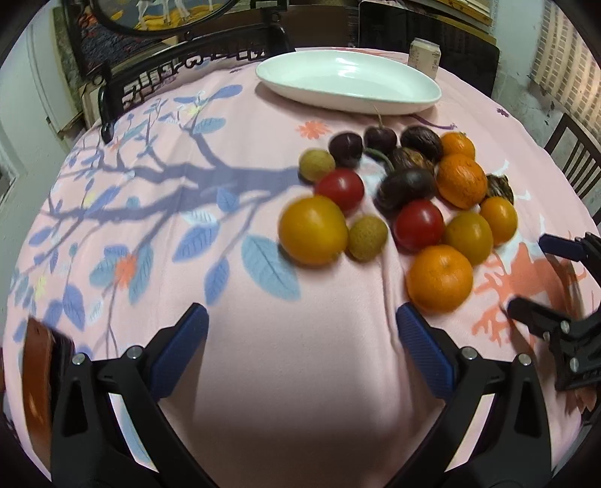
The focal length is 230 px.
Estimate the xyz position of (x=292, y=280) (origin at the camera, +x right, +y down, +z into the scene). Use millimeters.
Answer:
(-4, 23, 125)

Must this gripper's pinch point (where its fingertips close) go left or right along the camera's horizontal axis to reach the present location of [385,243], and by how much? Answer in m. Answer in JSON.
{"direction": "right", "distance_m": 0.053}

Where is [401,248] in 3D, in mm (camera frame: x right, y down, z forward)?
(62, 6, 133)

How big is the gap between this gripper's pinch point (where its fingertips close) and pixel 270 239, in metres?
0.039

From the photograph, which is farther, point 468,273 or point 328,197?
point 328,197

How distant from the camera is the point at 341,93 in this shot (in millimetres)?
181

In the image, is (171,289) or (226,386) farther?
(171,289)

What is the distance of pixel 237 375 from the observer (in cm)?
9.7

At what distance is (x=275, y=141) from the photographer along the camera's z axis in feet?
0.637

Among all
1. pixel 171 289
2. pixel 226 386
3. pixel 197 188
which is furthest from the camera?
pixel 197 188

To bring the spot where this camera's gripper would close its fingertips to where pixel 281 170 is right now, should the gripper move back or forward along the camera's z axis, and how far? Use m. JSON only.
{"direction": "forward", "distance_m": 0.041}

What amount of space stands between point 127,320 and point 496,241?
0.256 metres

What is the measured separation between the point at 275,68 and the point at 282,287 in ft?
1.062

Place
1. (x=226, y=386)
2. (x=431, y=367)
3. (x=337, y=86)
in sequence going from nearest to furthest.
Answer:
1. (x=431, y=367)
2. (x=226, y=386)
3. (x=337, y=86)

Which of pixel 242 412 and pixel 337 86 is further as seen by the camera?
pixel 337 86

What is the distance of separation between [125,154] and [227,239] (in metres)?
0.212

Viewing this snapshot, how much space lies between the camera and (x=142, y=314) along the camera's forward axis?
0.111m

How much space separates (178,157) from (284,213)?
14.5cm

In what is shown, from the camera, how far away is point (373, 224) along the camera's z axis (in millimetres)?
122

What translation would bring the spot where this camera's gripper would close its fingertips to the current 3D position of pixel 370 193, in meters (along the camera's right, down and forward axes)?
(0.051, -0.067, 0.027)

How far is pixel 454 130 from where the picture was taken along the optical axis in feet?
0.732

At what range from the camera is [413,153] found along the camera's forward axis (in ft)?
0.515

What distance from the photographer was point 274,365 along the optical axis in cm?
10.0

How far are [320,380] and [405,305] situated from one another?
56 millimetres

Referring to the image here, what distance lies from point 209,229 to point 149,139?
7.31 inches

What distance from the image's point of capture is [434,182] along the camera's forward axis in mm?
129

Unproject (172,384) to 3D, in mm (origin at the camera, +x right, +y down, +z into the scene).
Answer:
(-49, 56, 66)
